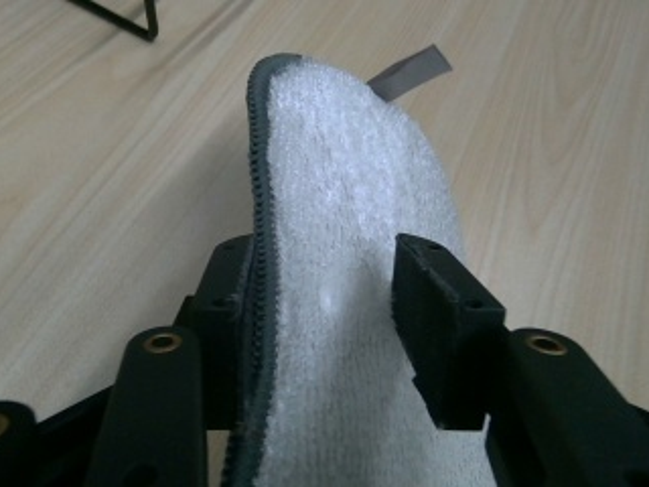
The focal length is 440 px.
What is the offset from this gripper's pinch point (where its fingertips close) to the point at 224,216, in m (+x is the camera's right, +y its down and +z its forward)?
(-0.037, -0.017, 0.044)

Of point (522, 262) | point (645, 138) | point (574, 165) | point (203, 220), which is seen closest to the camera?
point (203, 220)

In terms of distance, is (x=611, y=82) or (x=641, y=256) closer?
(x=641, y=256)

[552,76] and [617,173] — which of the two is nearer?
[617,173]

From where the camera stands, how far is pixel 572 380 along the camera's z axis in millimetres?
63

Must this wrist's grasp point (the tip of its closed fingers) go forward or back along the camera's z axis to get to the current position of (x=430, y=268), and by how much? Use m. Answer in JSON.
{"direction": "back", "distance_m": 0.026}

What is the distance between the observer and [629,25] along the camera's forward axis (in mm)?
278

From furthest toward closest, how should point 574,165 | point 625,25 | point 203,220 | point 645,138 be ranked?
point 625,25
point 645,138
point 574,165
point 203,220

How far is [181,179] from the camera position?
0.160m

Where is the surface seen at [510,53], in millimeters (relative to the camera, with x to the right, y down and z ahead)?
(97, -100, 240)

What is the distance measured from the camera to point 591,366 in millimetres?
66

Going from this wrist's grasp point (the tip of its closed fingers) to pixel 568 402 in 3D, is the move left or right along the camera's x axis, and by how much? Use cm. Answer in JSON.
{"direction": "right", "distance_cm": 3.1}

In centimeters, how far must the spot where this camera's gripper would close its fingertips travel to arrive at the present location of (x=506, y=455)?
5.8

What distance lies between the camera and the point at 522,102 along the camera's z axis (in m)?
0.224

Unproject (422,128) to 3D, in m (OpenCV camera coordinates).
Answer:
(0.043, -0.051, 0.200)

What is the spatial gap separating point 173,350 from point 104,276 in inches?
3.45

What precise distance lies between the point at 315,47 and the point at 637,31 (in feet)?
0.672

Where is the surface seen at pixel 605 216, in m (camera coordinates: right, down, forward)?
(0.122, -0.012, 0.202)

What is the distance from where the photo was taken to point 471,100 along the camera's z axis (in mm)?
216

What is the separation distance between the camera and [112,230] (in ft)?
0.476

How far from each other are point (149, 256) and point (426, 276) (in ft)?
0.319

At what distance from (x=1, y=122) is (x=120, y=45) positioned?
0.059 metres

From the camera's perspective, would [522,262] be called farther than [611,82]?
No

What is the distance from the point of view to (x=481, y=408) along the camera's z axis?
0.079 meters

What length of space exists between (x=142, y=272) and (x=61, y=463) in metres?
0.090

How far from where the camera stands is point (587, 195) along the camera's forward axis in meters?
0.205

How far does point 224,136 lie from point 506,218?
0.120 m
